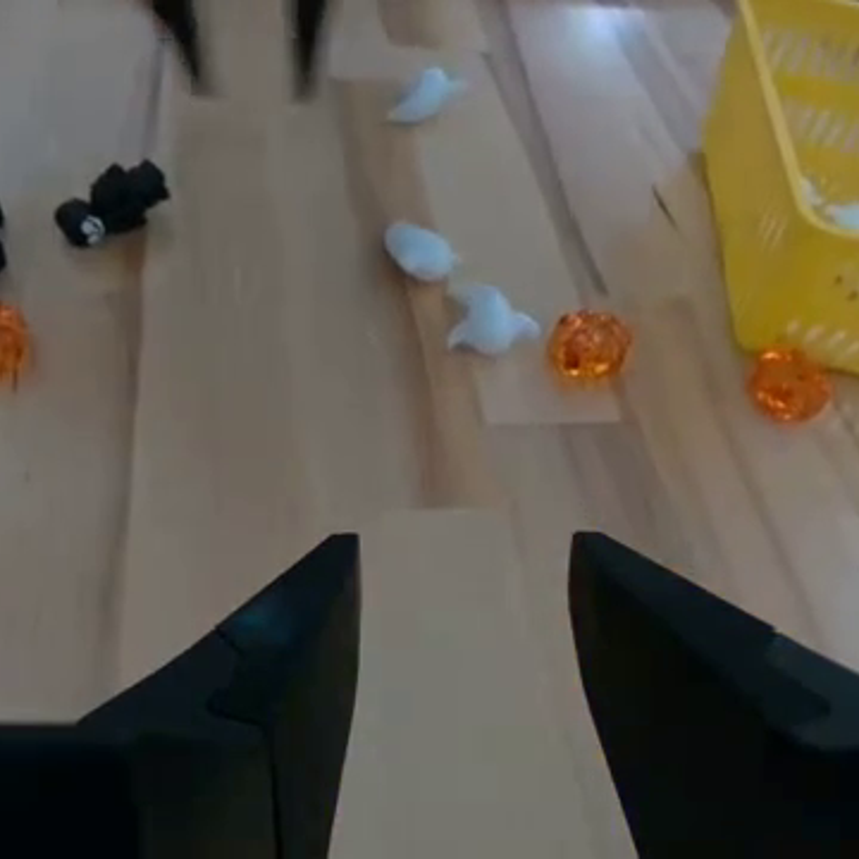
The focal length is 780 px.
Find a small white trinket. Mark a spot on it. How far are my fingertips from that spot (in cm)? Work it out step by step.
Where the fingertips would meet: at (466, 564), depth ≈ 10.9 cm
Small white trinket: at (495, 325), depth ≈ 22.2 cm
Ahead = object depth - fingertip depth = 22.2 - 10.9 = 11.3 cm
Right of the fingertips ≈ 1.9 cm
Down from the fingertips ≈ -4.9 cm
Straight-line distance = √(ahead² + right² + down²) = √(11.3² + 1.9² + (-4.9)²) = 12.5 cm
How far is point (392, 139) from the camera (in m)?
0.291
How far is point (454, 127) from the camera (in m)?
0.302
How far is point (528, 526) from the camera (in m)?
0.195
